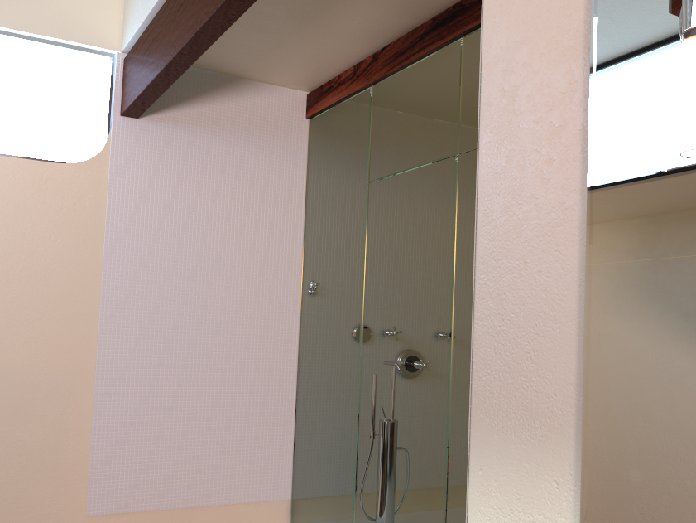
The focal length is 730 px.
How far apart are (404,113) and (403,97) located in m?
0.08

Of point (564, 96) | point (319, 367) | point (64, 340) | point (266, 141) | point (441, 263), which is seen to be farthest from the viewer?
point (266, 141)

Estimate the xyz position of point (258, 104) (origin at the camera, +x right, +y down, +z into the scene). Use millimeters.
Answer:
(-487, -849, 4035)

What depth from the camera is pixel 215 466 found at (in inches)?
147

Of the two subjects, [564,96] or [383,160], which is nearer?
[564,96]

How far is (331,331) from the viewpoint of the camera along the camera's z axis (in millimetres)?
3689

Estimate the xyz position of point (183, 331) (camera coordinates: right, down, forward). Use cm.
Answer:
(-84, 36, 369)

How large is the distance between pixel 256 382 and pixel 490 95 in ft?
9.70

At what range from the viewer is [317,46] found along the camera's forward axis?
3560mm

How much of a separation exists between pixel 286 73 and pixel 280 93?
21 cm

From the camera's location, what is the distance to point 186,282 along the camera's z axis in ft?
12.2

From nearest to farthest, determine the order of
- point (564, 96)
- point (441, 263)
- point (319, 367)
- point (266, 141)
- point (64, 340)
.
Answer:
point (564, 96) < point (441, 263) < point (64, 340) < point (319, 367) < point (266, 141)

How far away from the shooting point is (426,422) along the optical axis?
2933mm

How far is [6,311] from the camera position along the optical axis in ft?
10.8

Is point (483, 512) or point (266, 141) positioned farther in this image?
point (266, 141)

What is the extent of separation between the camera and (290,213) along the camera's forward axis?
405cm

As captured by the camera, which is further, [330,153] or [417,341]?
[330,153]

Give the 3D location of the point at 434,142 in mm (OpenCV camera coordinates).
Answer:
(357, -494, 3085)

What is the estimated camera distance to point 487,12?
1182 mm

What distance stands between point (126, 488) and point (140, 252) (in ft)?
3.80

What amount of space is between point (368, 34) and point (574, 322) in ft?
8.88

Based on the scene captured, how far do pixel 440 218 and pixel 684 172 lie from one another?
2169 millimetres

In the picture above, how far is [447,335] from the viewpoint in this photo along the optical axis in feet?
9.39
